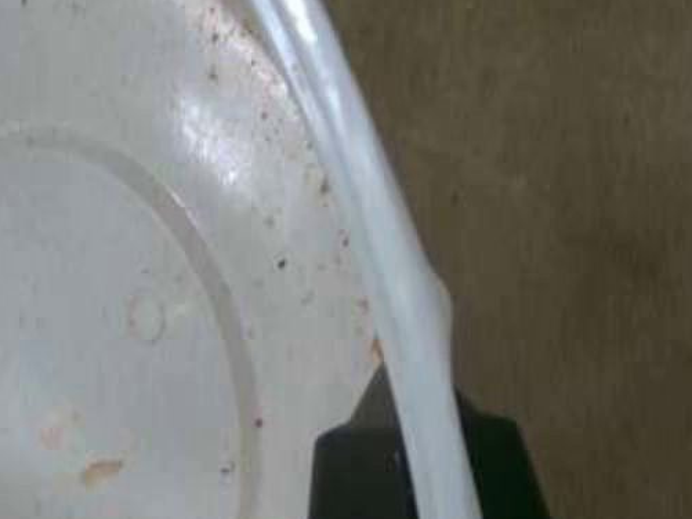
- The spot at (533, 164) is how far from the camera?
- Roughly 696 millimeters
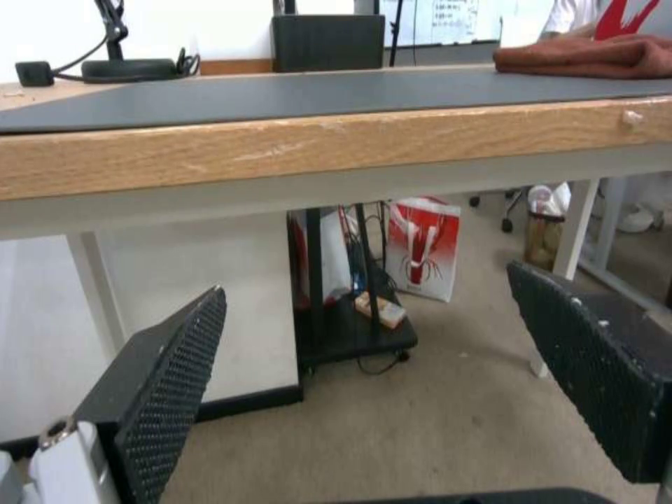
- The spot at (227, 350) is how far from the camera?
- Roughly 1005 millimeters
